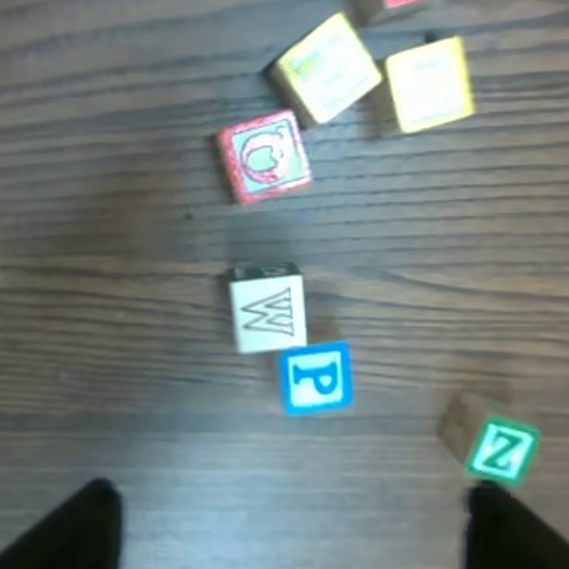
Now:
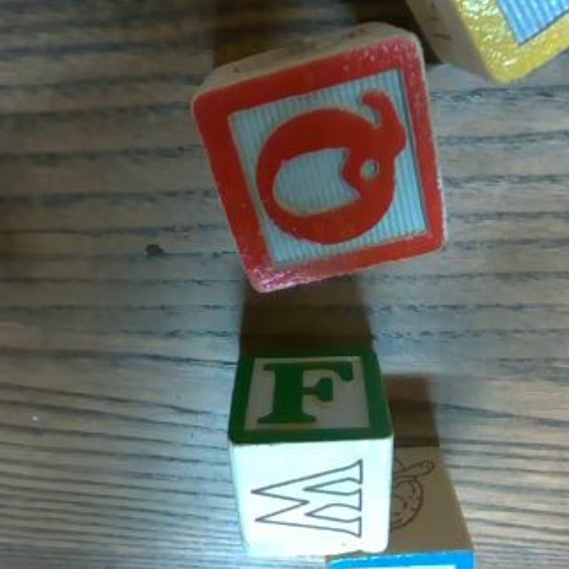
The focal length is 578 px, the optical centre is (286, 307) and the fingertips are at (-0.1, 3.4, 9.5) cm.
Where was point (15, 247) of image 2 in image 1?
[121, 217]
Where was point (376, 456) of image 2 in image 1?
[296, 285]
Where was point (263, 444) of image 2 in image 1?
[246, 281]
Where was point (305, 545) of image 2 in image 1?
[268, 344]
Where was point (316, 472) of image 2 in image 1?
[270, 295]
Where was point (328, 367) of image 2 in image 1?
[273, 265]
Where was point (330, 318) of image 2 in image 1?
[270, 247]
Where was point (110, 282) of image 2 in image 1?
[165, 234]
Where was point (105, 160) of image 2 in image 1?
[166, 173]
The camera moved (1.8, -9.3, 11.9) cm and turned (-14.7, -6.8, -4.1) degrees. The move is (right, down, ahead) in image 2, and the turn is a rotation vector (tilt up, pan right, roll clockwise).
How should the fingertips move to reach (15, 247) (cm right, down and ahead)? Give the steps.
Same point in image 1: (121, 217)
Lens distortion: small
Without the rotation = (121, 217) rotated by (14.7, 6.8, 4.1) degrees = (196, 50)
Disparity in y = 50 - 247 = -197 px
Pixels from centre = 50 - 307 = -257 px
Depth = (focal length * move down - pixels from centre * move ahead) / disparity = (578 * (-9.3) - (-257) * 11.9) / (-197) = (-5375.4 - (-3058.3)) / (-197) = -2317.1 / (-197) = 11.8 cm
Right of the camera = (x - centre x) * depth / focal length = (15 - 286) * 11.8 / 578 = -5.5 cm
Down from the camera = (y - centre y) * depth / focal length = (247 - 307) * 11.8 / 578 = -1.2 cm
Offset = (right, down, depth) - fingertips = (-5.5, -1.2, 11.8) - (-0.1, 3.4, 9.5) = (-5.4, -4.6, 2.3) cm
Between the fingers? no
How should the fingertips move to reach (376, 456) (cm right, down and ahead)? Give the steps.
Same point in image 1: (296, 285)
Lens distortion: small
Without the rotation = (296, 285) rotated by (14.7, 6.8, 4.1) degrees = (375, 134)
Disparity in y = 134 - 456 = -322 px
Pixels from centre = 134 - 307 = -173 px
Depth = (focal length * move down - pixels from centre * move ahead) / disparity = (578 * (-9.3) - (-173) * 11.9) / (-322) = (-5375.4 - (-2058.7)) / (-322) = -3316.7 / (-322) = 10.3 cm
Right of the camera = (x - centre x) * depth / focal length = (376 - 286) * 10.3 / 578 = 1.6 cm
Down from the camera = (y - centre y) * depth / focal length = (456 - 307) * 10.3 / 578 = 2.7 cm
Offset = (right, down, depth) - fingertips = (1.6, 2.7, 10.3) - (-0.1, 3.4, 9.5) = (1.7, -0.7, 0.8) cm
Between the fingers? maybe
